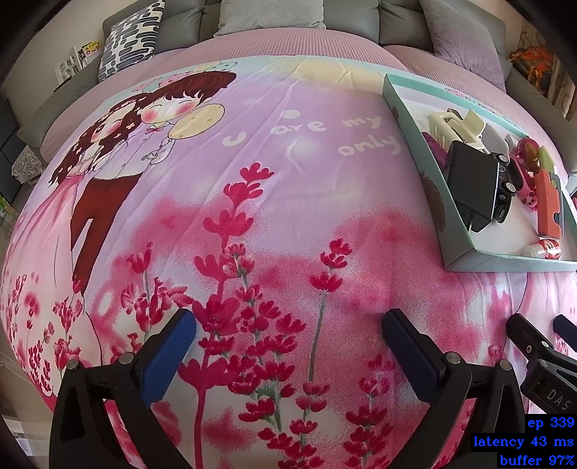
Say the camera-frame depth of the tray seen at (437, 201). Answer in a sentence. The tray seen at (437, 201) has a depth from the camera of 4.6 in.
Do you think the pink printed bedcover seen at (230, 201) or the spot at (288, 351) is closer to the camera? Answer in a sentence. Of the pink printed bedcover seen at (230, 201) and the spot at (288, 351), the shallower in depth is the spot at (288, 351).
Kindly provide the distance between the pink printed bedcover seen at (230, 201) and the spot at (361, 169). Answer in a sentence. Between the pink printed bedcover seen at (230, 201) and the spot at (361, 169), the distance is 3.8 in.
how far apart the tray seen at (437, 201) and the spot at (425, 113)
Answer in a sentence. Measured in 3D, the distance from the tray seen at (437, 201) to the spot at (425, 113) is 6.2 in.
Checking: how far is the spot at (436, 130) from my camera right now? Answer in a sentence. From where the picture was taken, the spot at (436, 130) is about 5.6 in away.
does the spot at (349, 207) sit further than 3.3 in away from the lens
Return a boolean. true
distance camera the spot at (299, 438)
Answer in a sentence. The range from the camera to the spot at (299, 438) is 2.9 in.
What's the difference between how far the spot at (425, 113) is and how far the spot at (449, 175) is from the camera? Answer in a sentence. The spot at (425, 113) sits deeper in the scene than the spot at (449, 175), by 3.0 in.
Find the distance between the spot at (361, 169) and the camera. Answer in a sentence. Measured from the camera, the spot at (361, 169) is 5.9 in away.
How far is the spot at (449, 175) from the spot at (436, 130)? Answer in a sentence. The 3D distance between the spot at (449, 175) and the spot at (436, 130) comes to 2.8 in.
